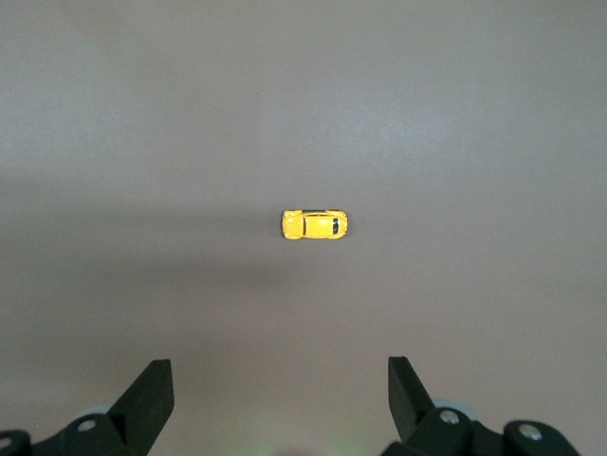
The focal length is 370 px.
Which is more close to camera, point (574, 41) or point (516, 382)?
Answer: Point (574, 41).
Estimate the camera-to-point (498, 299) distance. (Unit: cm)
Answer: 62.6 cm.
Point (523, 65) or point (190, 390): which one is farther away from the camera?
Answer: Point (190, 390).
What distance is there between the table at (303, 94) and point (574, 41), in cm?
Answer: 41.5 cm.
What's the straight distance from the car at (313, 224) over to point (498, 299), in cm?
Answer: 34.5 cm.
